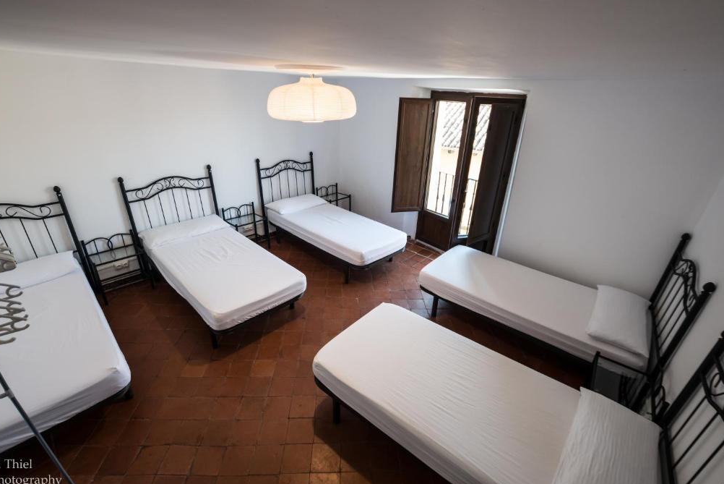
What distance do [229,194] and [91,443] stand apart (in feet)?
10.3

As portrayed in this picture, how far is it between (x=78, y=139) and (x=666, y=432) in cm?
529

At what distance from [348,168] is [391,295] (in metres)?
2.68

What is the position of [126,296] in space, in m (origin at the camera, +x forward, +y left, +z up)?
(3.73, 2.78, -0.65)

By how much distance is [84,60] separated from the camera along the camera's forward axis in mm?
3115

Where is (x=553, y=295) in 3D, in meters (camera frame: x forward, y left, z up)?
(3.09, -1.86, -0.52)

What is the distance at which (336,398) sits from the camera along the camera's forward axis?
90.9 inches

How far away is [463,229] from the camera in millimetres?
4924

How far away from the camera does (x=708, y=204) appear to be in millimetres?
2491

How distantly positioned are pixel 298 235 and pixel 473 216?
2392mm

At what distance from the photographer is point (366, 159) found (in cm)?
529

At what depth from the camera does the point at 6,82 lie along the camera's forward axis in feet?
9.15

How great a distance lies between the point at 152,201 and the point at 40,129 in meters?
1.17

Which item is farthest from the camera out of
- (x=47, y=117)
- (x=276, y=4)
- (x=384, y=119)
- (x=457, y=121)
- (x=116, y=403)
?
(x=457, y=121)

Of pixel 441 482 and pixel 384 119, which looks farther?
pixel 384 119

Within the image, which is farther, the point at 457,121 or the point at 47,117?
the point at 457,121

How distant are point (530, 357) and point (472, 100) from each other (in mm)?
2649

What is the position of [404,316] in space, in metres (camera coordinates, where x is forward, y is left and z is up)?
(2.80, -0.37, -0.65)

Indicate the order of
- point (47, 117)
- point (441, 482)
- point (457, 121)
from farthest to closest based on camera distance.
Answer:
point (457, 121)
point (47, 117)
point (441, 482)

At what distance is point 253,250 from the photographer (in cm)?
381

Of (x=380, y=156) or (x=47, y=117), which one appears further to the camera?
(x=380, y=156)

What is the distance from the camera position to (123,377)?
7.50 ft

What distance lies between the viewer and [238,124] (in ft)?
14.3
